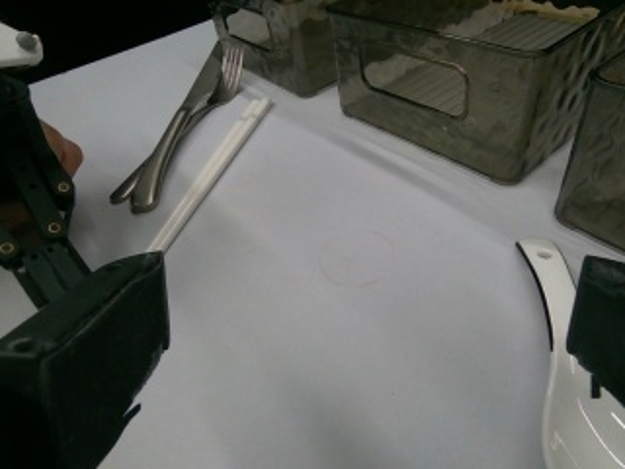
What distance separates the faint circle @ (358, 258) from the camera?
221 mm
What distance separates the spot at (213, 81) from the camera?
393 mm
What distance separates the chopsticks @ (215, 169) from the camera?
305 mm
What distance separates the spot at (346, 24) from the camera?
269 mm
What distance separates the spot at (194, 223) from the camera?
266 mm
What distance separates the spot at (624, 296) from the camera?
74 mm
